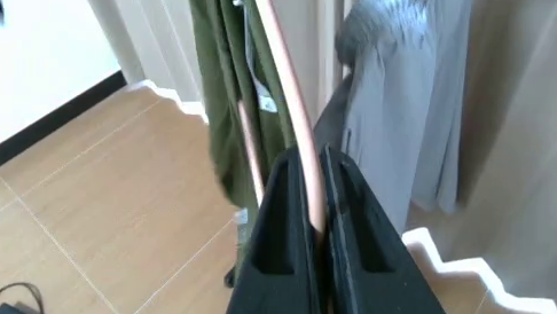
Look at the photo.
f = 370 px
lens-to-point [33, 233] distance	1.39 metres
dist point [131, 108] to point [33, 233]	0.65 metres
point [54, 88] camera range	1.69 metres
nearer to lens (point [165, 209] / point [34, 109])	Point [165, 209]
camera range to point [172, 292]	1.16 metres
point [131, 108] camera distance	1.71 metres
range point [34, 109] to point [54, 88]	0.12 metres
